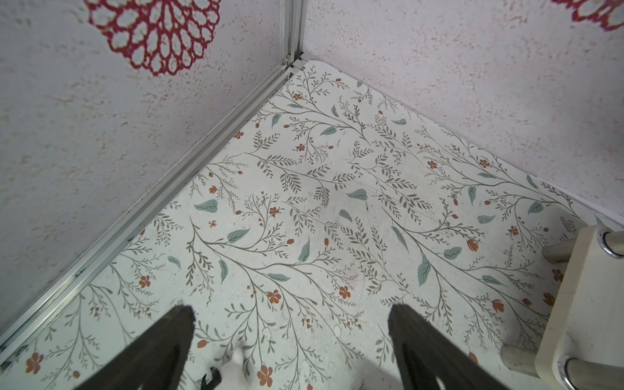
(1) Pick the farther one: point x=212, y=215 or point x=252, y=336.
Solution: Point x=212, y=215
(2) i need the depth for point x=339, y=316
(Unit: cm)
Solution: 26.6 cm
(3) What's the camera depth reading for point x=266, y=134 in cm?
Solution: 36.4 cm
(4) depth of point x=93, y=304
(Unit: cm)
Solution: 25.5 cm
